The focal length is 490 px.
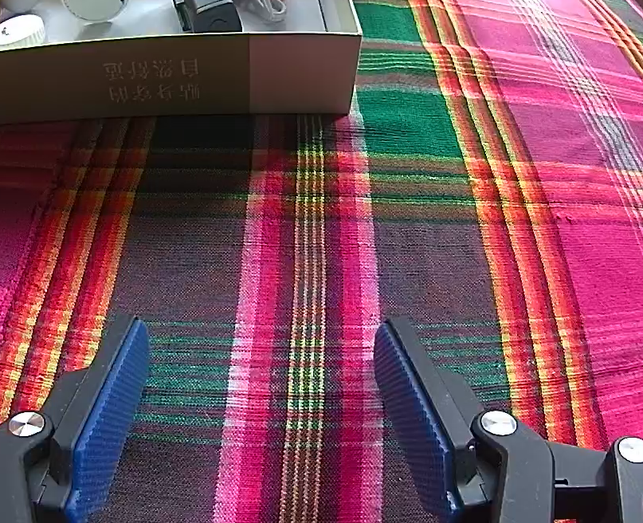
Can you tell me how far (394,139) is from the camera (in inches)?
6.85

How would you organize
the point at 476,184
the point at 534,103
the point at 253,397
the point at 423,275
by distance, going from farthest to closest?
the point at 534,103
the point at 476,184
the point at 423,275
the point at 253,397

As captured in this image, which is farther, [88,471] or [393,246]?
[393,246]

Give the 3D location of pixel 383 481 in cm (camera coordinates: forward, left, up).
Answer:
(11.2, -1.6, -5.4)

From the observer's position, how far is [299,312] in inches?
5.30

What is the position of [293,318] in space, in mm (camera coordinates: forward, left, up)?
(134, 7, -16)

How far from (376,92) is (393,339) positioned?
0.116m

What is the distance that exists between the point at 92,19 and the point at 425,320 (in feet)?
0.653

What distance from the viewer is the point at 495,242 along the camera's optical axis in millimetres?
154

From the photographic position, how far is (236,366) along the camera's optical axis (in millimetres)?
124

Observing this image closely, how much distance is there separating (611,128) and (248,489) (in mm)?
210

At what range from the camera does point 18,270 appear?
0.425ft

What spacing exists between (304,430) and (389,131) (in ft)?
0.363

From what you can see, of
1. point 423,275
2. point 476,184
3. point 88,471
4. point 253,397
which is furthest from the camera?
point 476,184

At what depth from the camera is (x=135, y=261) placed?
0.448ft

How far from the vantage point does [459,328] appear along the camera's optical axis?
13.7 cm

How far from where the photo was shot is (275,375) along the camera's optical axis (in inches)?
4.89

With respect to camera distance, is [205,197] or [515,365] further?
[205,197]

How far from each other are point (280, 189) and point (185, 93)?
4.9 centimetres

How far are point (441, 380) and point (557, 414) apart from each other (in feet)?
0.193

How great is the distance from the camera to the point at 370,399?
0.123m

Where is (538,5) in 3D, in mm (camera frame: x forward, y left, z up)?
(257, -142, 153)
